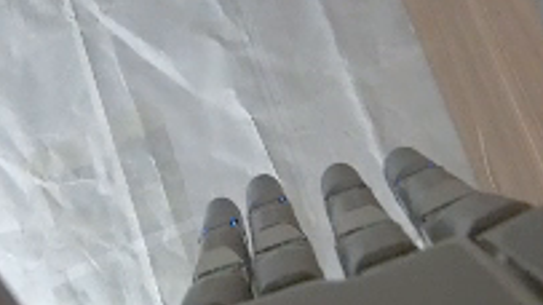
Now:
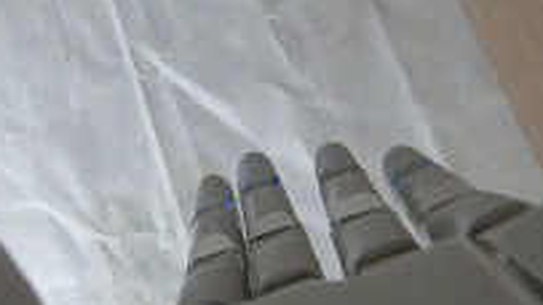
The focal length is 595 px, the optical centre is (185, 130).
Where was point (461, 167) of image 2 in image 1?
[379, 115]
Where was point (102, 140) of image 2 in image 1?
[44, 89]
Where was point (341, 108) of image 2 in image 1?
[271, 59]
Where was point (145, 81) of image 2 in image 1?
[86, 31]
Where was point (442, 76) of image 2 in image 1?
[365, 29]
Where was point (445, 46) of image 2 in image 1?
[369, 1]
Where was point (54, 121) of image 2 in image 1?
out of view
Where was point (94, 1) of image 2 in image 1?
out of view
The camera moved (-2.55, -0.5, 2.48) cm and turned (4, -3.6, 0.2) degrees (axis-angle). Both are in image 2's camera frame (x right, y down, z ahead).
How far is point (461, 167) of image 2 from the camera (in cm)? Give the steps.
In image 1: (379, 115)
Lens distortion: small
Without the rotation = (379, 115) rotated by (-4, 3.6, -0.2) degrees = (421, 156)
Shift in x = 421 - 461 = -40 px
Pixels from centre = 421 - 185 = 236 px
Depth = (focal length × move right - pixels from centre × move ahead) / shift = (595 × (-2.55) - 236 × 2.48) / (-40) = (-1517.25 - 585.28) / (-40) = -2102.53 / (-40) = 52.6 cm
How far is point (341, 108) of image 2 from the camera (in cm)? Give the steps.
In image 1: (271, 59)
Lens distortion: small
Without the rotation = (271, 59) rotated by (-4, 3.6, -0.2) degrees = (309, 100)
Shift in x = 309 - 341 = -32 px
Pixels from centre = 309 - 185 = 124 px
Depth = (focal length × move right - pixels from centre × move ahead) / shift = (595 × (-2.55) - 124 × 2.48) / (-32) = (-1517.25 - 307.52) / (-32) = -1824.77 / (-32) = 57.0 cm
